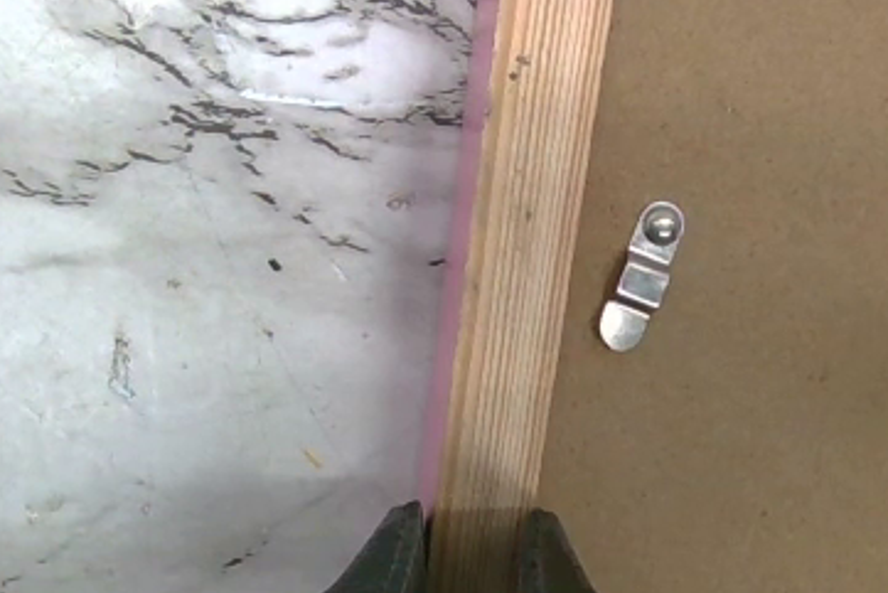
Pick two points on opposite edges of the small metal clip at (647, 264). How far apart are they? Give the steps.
Real size ≈ 2.4 cm
Edge pixels: (615, 347), (672, 203)
Apparent size = √((672 - 615)² + (347 - 203)²) = 155 px
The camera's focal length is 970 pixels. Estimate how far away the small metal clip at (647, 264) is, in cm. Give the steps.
Depth = focal length × real size / apparent size = 970 × 2.4 / 155 = 15.0 cm
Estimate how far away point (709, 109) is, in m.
0.147
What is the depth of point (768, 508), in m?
0.169
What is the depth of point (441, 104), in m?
0.147
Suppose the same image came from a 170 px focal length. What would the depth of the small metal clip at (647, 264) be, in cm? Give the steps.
Depth = focal length × real size / apparent size = 170 × 2.4 / 155 = 2.6 cm
